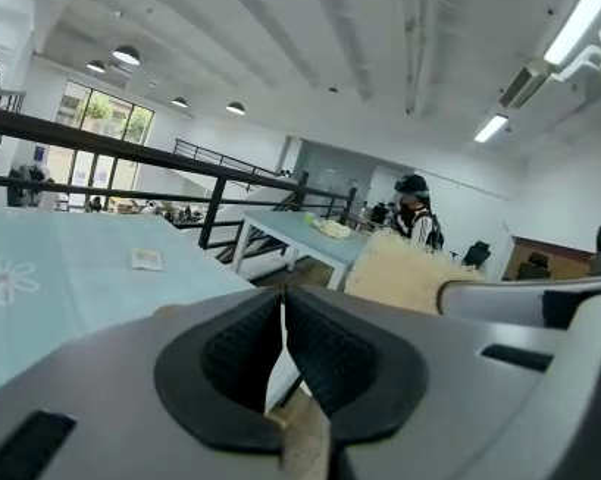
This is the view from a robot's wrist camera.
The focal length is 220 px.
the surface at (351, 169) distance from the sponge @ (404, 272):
5.80 metres
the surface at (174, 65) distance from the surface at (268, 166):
4.03 metres
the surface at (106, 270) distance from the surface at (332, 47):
4.72 metres
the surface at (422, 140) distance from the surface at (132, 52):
6.08 metres
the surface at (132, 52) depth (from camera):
2.05 metres
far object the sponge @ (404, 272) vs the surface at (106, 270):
the surface at (106, 270)
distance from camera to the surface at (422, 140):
4.47 metres
